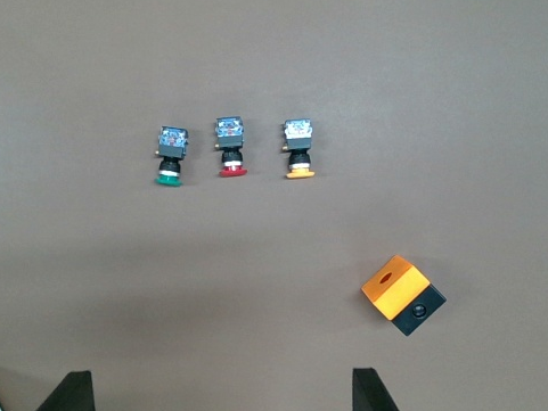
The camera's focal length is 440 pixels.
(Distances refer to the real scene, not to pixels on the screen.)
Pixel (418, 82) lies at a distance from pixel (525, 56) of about 14.8 cm.
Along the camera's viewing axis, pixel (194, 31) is 60.4 cm out.
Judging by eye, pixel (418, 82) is 61.8 cm from the camera.
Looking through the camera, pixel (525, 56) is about 61.8 cm away.
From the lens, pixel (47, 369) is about 64.5 cm away.
